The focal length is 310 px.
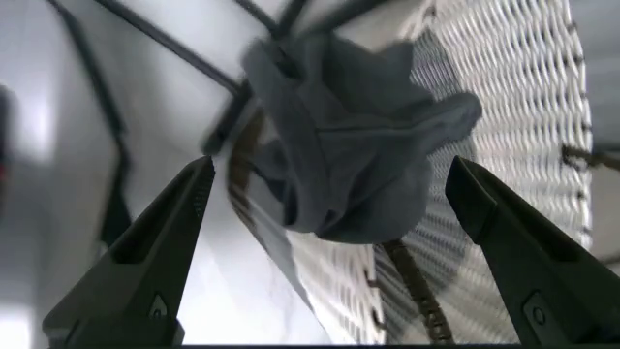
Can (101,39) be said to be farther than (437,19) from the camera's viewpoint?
Yes

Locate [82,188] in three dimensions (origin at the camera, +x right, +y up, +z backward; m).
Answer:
(-0.233, -0.015, -0.321)

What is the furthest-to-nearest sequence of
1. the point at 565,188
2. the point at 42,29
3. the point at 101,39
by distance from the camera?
the point at 101,39
the point at 565,188
the point at 42,29

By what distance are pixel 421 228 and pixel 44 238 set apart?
0.533 metres

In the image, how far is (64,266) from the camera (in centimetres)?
32.1

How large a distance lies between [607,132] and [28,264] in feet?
4.903

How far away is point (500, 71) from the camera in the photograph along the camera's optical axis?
37.9 centimetres

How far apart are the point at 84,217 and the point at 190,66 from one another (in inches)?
13.04

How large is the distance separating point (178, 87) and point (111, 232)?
298mm

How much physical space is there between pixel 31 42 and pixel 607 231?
4.062ft

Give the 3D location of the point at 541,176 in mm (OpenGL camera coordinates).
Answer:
(287, -4, -378)

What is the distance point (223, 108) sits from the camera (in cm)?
59.0

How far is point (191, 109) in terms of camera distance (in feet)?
1.867

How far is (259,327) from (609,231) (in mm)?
957

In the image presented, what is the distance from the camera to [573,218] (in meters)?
0.354

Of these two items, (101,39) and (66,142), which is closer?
(66,142)

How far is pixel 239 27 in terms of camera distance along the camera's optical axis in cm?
57.8

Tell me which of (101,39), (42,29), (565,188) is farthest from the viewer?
(101,39)

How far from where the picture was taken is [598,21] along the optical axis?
0.772m

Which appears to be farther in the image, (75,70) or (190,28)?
(190,28)

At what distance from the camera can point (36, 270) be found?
30.5 centimetres

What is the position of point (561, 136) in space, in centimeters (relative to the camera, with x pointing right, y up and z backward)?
(28.6, 4.2, -34.7)

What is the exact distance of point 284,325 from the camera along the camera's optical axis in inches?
28.15
